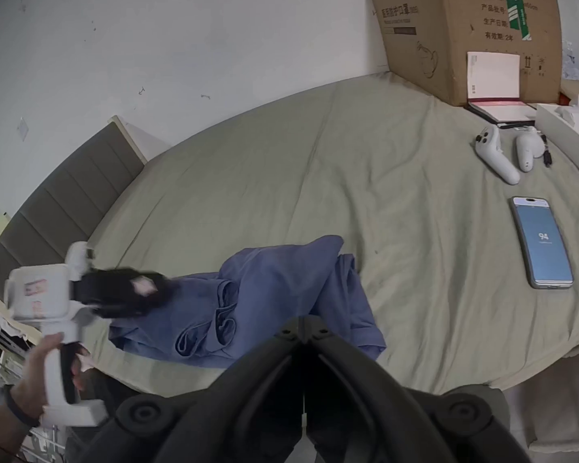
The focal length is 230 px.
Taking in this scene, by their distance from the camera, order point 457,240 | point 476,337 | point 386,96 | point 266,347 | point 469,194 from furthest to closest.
point 386,96
point 469,194
point 457,240
point 476,337
point 266,347

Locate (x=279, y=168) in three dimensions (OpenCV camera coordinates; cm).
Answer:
(-2.2, -13.8, 49.5)

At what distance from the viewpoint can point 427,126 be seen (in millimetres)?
424

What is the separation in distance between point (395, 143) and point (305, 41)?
821 mm

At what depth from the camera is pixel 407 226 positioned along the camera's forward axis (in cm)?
28.0

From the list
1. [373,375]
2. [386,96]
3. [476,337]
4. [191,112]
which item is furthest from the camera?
[191,112]

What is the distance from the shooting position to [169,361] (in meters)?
0.265

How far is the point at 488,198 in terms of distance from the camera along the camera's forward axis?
25.2 centimetres

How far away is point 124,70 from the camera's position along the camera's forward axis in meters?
0.849

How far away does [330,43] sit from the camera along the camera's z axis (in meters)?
0.821

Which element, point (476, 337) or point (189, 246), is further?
point (189, 246)

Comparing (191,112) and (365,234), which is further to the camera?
(191,112)

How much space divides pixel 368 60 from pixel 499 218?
103.8 cm

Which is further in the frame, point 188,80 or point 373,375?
point 188,80

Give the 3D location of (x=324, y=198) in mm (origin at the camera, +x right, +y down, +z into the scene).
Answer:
(58, -55, 375)

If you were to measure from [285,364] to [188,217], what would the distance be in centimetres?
50.0

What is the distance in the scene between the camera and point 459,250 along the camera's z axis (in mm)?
227

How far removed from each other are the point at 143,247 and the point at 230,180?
0.921 feet

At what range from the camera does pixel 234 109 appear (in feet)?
3.539

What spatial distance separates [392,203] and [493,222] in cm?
15.2

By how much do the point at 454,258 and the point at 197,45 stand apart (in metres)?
1.286

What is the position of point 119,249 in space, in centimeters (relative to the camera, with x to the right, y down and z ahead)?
(-50.1, 5.5, 55.9)

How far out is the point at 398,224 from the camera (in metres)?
0.287
